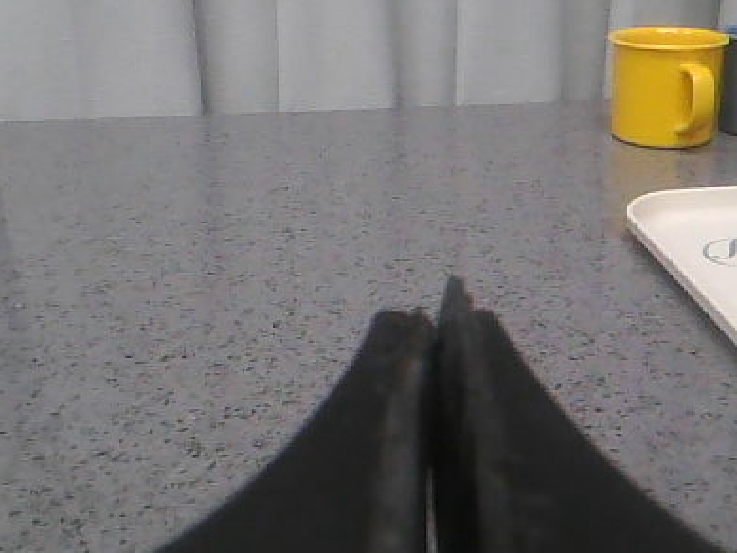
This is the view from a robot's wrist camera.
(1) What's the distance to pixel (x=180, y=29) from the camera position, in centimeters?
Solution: 66.9 cm
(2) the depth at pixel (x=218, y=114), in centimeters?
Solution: 70.6 cm
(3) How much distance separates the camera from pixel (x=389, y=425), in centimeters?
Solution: 9.1 cm
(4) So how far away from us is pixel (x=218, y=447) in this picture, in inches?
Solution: 11.9 in
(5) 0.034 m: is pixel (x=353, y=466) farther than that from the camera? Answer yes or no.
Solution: yes
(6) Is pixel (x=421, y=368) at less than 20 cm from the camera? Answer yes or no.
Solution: yes
